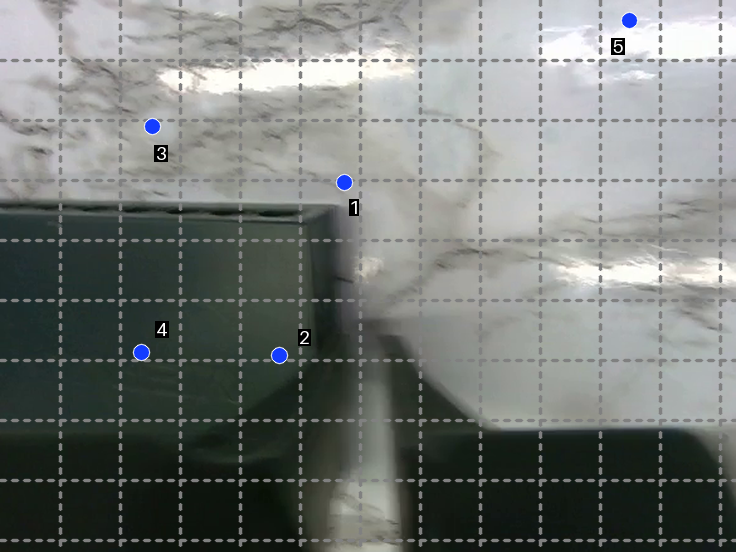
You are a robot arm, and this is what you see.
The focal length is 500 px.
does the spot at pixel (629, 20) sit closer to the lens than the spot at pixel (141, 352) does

yes

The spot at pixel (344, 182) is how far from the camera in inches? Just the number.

5.7

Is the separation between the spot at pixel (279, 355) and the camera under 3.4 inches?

no

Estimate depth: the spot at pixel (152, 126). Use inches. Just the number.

6.0

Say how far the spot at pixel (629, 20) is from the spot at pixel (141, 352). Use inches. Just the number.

6.2

